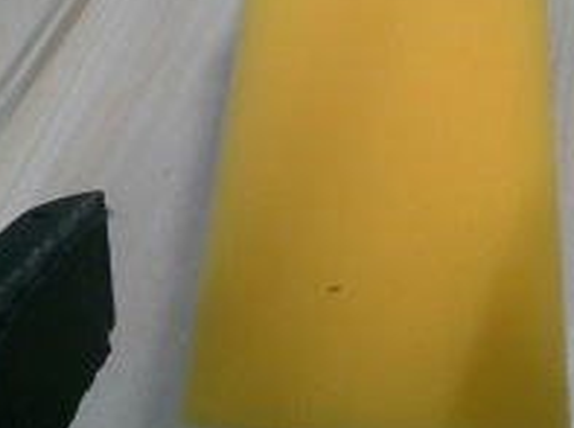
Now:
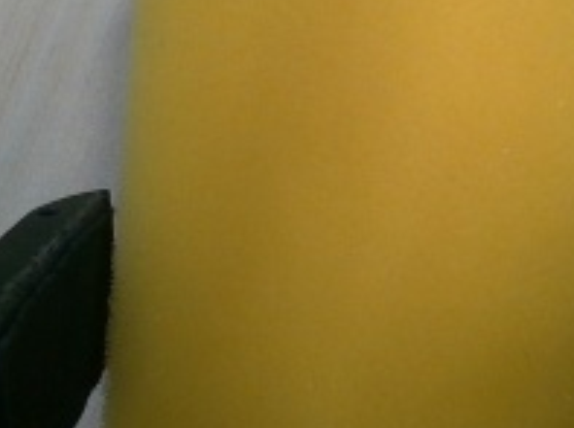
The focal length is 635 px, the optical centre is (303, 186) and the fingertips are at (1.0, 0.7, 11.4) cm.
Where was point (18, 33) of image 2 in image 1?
[147, 64]
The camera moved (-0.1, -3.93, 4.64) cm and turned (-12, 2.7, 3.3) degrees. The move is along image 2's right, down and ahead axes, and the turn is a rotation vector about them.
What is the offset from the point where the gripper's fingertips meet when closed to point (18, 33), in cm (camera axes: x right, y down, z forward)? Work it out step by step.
Same point in image 1: (147, 64)
Lens distortion: small
Corrected for the turn = (147, 64) rotated by (12, -2.7, -3.3) degrees = (92, -73)
Parallax in y = -73 − 33 = -106 px
Pixels from centre = -73 − 186 = -259 px
Depth = (focal length × move down − pixels from centre × move ahead) ÷ parallax = (635 × (-3.93) − (-259) × 4.64) ÷ (-106) = (-2495.55 − (-1201.76)) ÷ (-106) = -1293.79 ÷ (-106) = 12.2 cm
Right of the camera = (x − centre x) × depth ÷ focal length = (18 − 303) × 12.2 ÷ 635 = -5.5 cm
Down from the camera = (y − centre y) × depth ÷ focal length = (33 − 186) × 12.2 ÷ 635 = -2.9 cm
From the fingertips = (right, down, depth) − fingertips = (-5.5, -2.9, 12.2) − (1.0, 0.7, 11.4) = (-6.5, -3.6, 0.8) cm
Would closing now pinch that exact spot? no
